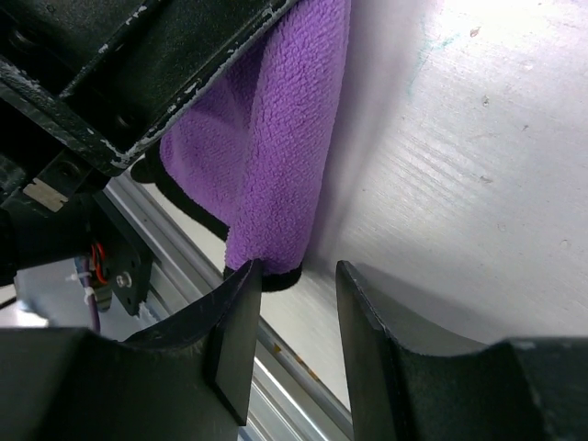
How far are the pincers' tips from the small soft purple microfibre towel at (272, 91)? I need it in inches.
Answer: 2.8
